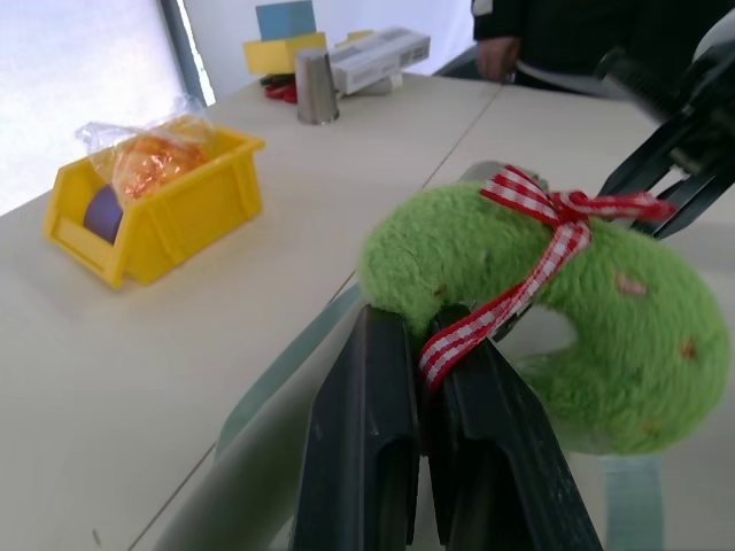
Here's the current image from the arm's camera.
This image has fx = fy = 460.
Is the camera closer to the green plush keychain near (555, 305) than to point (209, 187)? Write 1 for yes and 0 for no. 1
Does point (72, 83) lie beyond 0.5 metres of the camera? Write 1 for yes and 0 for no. 1
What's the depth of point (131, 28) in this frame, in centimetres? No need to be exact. 78 centimetres
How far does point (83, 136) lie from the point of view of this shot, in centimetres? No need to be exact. 38 centimetres
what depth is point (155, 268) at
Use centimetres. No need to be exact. 39 centimetres
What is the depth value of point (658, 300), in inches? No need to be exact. 3 inches
